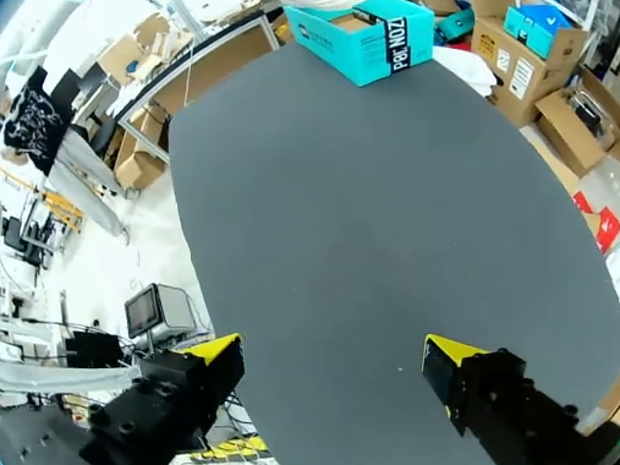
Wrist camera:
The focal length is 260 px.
> Report the depth value at pixel <120, 174>.
149.6 cm
> Report the depth value at pixel <382, 255>.
36.6 cm
> Report the depth value at pixel <301, 389>.
33.1 cm
